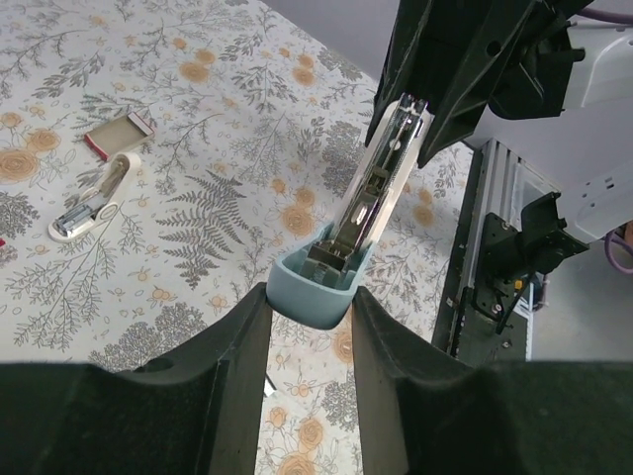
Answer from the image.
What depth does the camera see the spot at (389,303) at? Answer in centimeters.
51.2 cm
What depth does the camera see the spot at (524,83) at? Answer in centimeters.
33.1 cm
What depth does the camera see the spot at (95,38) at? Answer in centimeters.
50.2 cm
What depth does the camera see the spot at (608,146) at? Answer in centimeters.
73.8 cm
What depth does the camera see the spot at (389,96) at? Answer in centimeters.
24.4 cm
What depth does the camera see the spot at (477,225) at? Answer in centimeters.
65.5 cm
